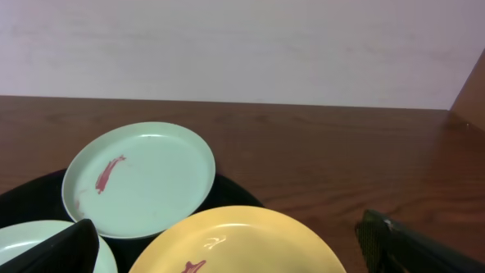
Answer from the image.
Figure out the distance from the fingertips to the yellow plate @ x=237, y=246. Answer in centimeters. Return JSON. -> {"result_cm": 17.5}
